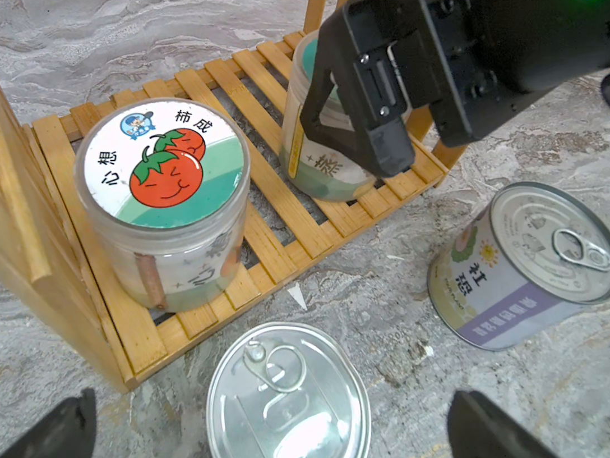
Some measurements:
The purple-labelled can vs. the tomato jar located at x=163, y=160 — which is nearer the gripper? Return JSON. -> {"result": "tomato jar"}
